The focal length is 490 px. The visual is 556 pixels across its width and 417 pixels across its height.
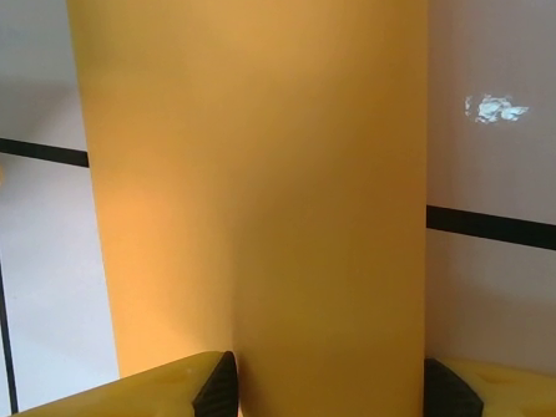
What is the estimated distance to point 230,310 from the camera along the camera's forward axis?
3.69 inches

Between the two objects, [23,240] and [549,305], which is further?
[23,240]

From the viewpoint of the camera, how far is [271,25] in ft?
0.240

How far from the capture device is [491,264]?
0.073 metres

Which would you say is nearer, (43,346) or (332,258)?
(332,258)

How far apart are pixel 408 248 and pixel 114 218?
0.068m

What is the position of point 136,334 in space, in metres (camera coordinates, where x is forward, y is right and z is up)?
(0.117, -0.032, -0.029)

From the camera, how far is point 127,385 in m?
0.078

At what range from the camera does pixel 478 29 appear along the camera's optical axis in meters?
0.066

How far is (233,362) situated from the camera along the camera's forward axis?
96mm

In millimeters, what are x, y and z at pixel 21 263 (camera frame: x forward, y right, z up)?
(140, -69, -15)

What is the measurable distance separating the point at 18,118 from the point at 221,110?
0.226 feet

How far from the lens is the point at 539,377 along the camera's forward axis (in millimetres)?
72

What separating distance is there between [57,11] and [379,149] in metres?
0.082

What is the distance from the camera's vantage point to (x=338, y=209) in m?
0.074

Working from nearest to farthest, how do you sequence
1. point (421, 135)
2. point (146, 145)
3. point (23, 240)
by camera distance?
point (421, 135), point (146, 145), point (23, 240)

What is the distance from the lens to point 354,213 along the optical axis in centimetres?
7.3

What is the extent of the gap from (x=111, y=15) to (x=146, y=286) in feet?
0.183

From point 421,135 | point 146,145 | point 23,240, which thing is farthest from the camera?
point 23,240

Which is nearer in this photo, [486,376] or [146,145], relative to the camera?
[486,376]

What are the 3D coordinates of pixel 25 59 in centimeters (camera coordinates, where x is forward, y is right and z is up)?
(11.9, -5.9, 3.5)
